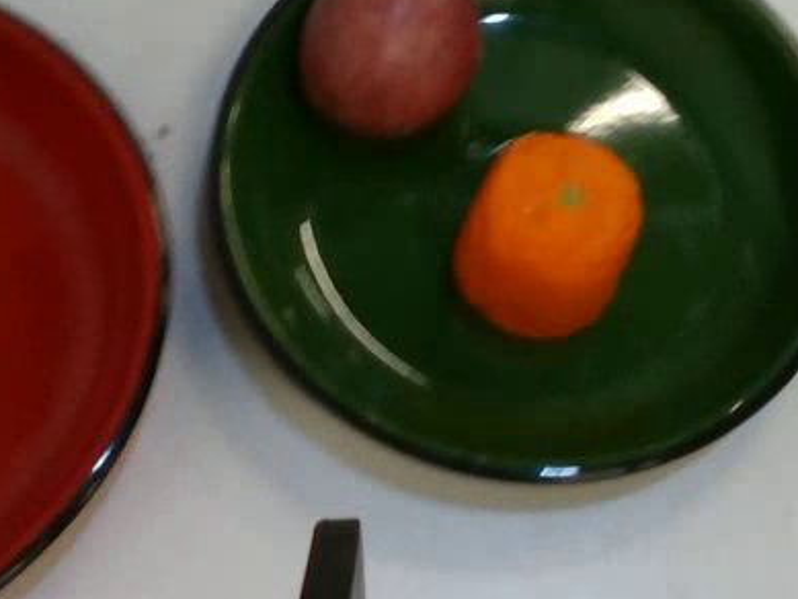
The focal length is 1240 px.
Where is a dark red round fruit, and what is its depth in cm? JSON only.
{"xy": [392, 29], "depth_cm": 42.4}
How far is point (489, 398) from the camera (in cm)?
42.8
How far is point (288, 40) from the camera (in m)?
0.455
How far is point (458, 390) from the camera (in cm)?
42.8
